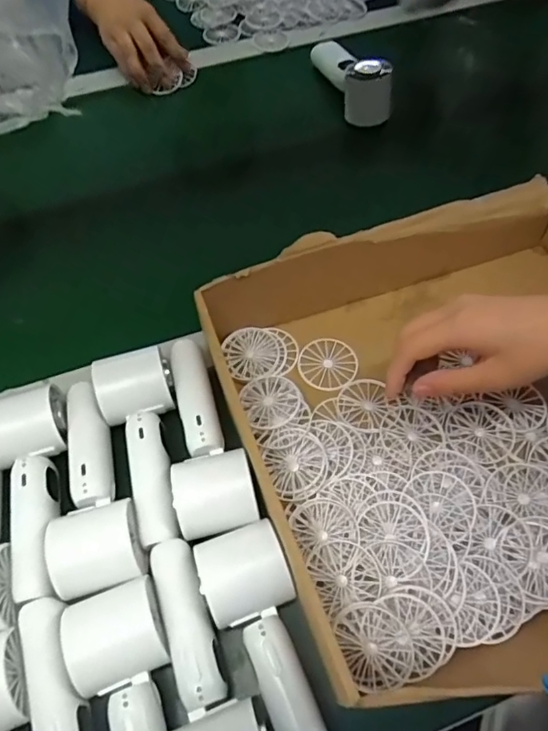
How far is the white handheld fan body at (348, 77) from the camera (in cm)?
63.7
